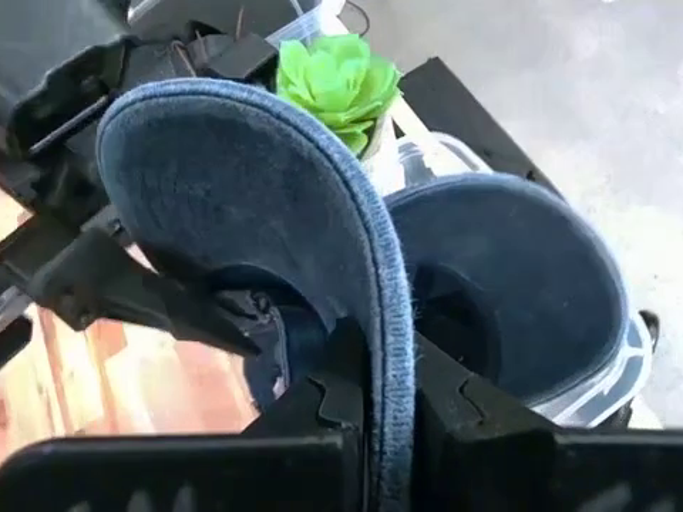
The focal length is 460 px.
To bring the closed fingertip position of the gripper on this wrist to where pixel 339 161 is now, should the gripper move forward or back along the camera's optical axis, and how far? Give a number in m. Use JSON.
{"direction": "back", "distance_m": 0.022}

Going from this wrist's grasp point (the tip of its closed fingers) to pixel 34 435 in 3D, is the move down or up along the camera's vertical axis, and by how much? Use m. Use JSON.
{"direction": "down", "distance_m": 0.156}

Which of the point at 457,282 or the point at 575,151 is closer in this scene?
the point at 457,282

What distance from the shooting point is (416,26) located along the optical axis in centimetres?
152.5

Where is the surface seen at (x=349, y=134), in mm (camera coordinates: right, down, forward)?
(5, -80, 304)

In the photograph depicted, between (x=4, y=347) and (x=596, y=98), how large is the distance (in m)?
1.470

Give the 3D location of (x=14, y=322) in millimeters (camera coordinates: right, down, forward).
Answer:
(-119, 24, 164)

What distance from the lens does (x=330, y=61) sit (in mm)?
316

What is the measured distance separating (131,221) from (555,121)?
1366 millimetres

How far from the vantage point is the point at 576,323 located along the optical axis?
23.1cm

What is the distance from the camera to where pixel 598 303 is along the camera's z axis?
0.221 metres

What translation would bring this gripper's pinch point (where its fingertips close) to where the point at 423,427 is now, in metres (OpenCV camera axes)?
(0.004, 0.006, -0.042)

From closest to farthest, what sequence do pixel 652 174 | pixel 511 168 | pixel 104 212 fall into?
pixel 104 212, pixel 511 168, pixel 652 174

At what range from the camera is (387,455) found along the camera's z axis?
6.8 centimetres

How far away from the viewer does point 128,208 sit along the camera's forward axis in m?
0.148

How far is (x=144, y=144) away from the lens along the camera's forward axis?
4.85 inches

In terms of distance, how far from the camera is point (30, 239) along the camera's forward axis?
0.158 meters

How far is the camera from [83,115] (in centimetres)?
15.2

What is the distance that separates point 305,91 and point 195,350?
10.36 inches

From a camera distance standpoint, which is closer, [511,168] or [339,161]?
[339,161]

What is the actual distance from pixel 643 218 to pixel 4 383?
1299 mm

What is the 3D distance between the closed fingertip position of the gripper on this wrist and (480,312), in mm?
191

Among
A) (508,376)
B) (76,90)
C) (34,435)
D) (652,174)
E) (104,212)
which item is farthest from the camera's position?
(652,174)

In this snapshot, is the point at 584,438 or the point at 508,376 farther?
the point at 508,376

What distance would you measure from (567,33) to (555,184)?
1.709ft

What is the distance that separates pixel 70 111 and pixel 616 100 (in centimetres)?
145.3

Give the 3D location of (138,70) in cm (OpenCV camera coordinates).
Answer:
(-18.3, -16.7, 41.1)
